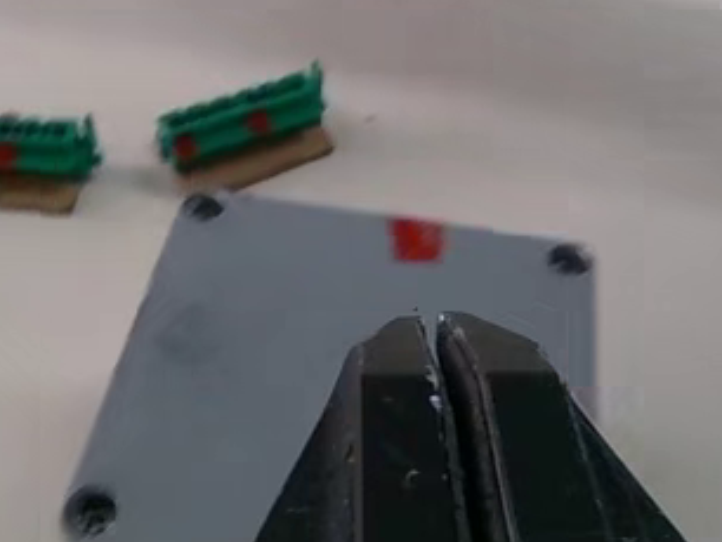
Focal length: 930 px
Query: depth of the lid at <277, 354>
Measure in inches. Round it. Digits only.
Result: 6
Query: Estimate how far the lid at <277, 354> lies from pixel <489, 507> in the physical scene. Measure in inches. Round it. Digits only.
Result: 4
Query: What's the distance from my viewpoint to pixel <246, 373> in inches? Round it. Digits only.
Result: 6
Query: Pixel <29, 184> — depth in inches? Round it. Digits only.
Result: 10
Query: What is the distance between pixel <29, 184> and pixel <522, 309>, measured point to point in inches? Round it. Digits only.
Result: 6
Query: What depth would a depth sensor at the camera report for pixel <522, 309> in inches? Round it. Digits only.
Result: 7
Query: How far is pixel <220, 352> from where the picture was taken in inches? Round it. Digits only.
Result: 6
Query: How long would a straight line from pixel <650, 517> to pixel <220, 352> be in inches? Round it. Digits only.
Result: 4
